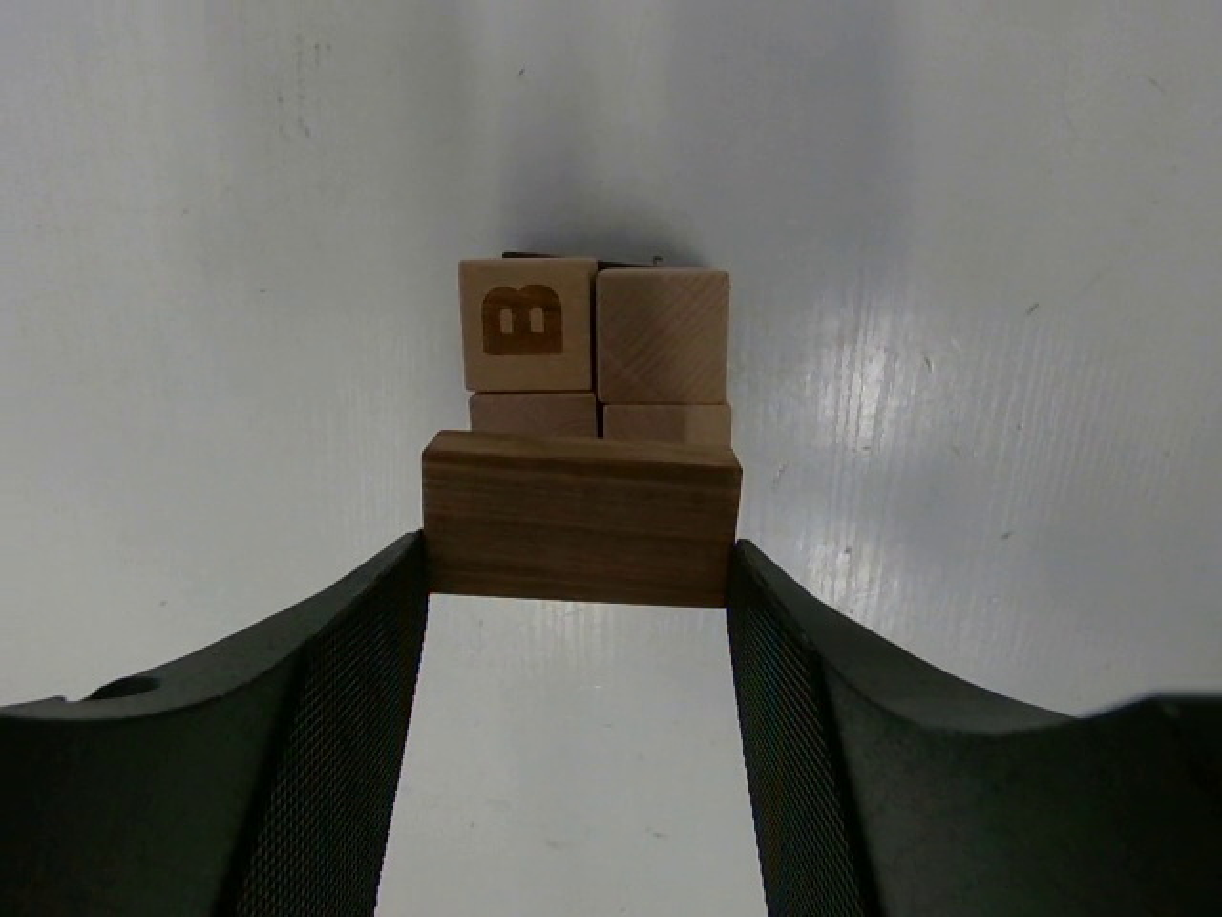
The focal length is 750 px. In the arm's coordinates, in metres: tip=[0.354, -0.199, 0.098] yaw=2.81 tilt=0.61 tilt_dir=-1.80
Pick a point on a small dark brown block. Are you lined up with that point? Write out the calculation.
Small dark brown block: at (579, 520)
Going straight down, the gripper lands at: (578, 552)
Error right in the picture ≈ 0.000 m
Error up in the picture ≈ 0.009 m
Picture right, in the arm's axes = (cos(yaw), sin(yaw)) = (cos(2.81), sin(2.81)) = (-0.946, 0.326)
Picture up, in the arm's axes = (-sin(yaw), cos(yaw)) = (-0.326, -0.946)
Move = error right × picture right + error up × picture up = 0.000 × (-0.946, 0.326) + 0.009 × (-0.326, -0.946) = (-0.003, -0.009) m
Goal = tip + move = (0.354, -0.199) + (-0.003, -0.009) = (0.351, -0.208) m
Length of the move = √((-0.003)² + (-0.009)²) = 0.009 m
Lined up (within 0.02 m)? 0.009 < 0.02, so yes
